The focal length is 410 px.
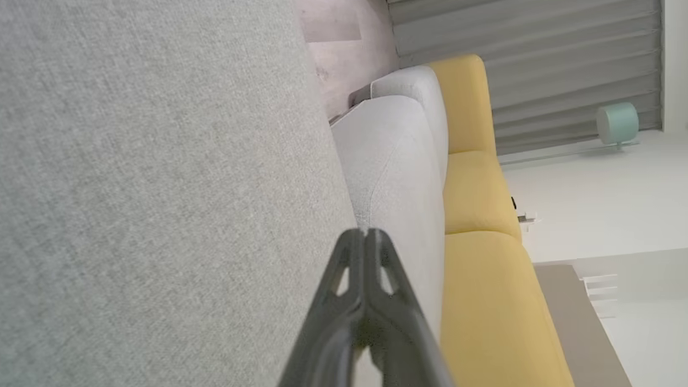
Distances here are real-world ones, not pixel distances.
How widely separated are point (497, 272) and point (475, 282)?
0.100 meters

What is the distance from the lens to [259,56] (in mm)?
266

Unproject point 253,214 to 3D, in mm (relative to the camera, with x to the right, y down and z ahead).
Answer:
(-48, 11, 220)

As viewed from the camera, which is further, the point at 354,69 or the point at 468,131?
the point at 468,131

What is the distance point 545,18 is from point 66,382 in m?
3.774

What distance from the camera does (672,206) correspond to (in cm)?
211.1

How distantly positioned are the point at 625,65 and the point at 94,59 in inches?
156.13

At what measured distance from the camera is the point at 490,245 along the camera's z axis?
1.602 meters

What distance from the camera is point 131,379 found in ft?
0.442

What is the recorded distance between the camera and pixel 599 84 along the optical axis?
3285 millimetres

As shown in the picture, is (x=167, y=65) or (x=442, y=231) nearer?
(x=167, y=65)

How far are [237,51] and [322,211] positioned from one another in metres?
0.134

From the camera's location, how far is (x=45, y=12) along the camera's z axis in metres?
0.129

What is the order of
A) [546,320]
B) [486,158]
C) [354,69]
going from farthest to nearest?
[486,158] > [354,69] > [546,320]

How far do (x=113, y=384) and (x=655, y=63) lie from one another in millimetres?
4103

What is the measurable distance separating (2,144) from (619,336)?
2167mm

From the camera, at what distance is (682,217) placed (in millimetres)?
1978

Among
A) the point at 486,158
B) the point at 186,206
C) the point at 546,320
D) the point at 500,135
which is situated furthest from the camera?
the point at 500,135

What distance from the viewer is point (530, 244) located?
2.109m

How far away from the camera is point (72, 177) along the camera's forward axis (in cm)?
12.9

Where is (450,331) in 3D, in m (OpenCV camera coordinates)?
(0.305, 0.394, 1.151)

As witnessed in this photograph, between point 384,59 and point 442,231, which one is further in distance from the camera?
point 384,59

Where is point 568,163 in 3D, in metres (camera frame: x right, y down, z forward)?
(1.713, -0.230, 3.067)
